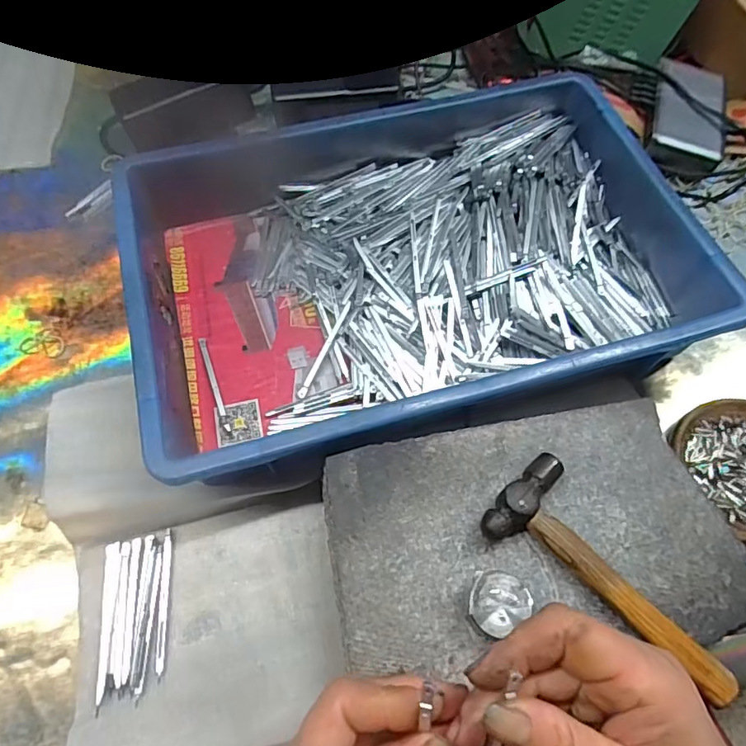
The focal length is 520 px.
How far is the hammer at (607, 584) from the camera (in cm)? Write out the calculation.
Opposite edges: (485, 510), (738, 696)
Physical size across the view ≈ 18.4 cm
Apparent size = √((738 − 485)² + (696 − 510)²) = 314 px
Depth = focal length × physical size / apparent size = 520 × 18.4 / 314 = 30.5 cm
